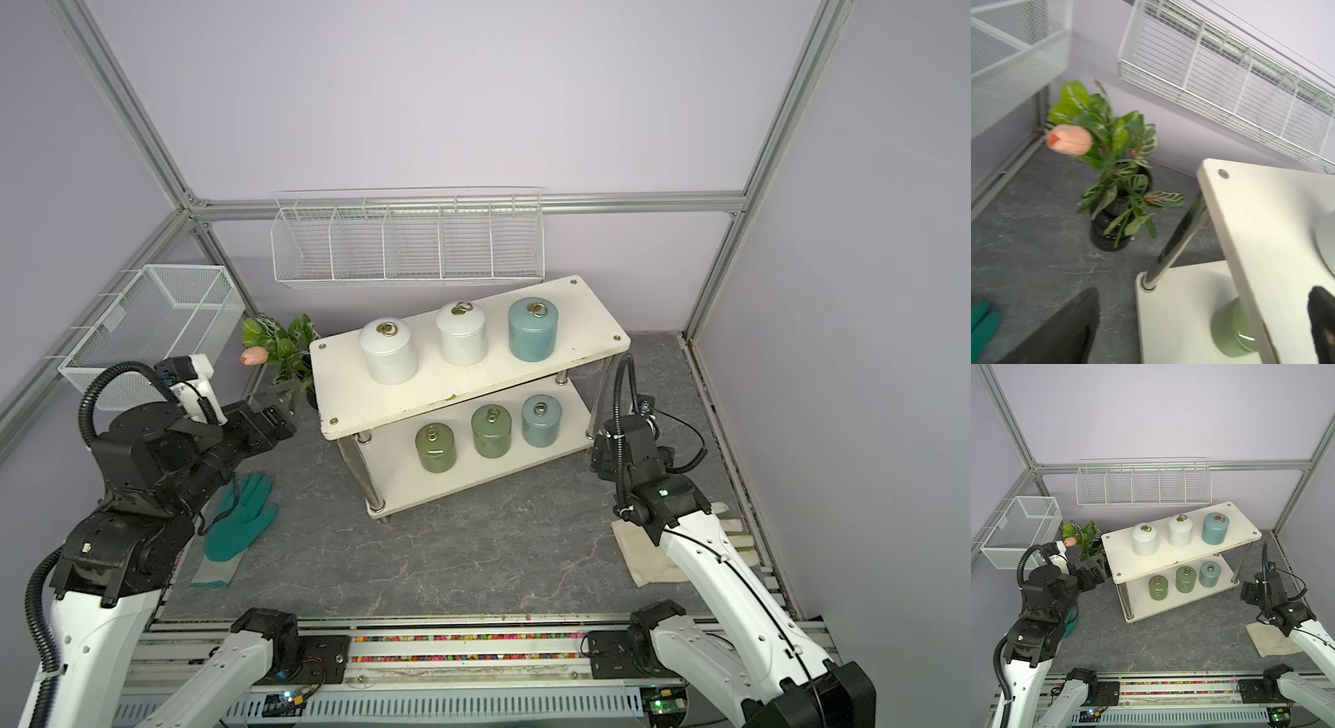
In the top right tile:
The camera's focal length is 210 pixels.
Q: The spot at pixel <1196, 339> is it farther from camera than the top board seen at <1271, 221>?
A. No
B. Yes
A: B. Yes
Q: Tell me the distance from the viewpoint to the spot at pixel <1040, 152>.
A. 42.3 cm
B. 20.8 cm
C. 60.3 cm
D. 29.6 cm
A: C. 60.3 cm
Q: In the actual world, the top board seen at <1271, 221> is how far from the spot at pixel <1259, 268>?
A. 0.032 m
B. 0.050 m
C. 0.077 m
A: B. 0.050 m
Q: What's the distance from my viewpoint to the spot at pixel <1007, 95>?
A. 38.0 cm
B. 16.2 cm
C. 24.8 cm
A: C. 24.8 cm
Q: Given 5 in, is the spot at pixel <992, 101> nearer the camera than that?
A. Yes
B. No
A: B. No
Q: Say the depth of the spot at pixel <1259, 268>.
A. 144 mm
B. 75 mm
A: A. 144 mm
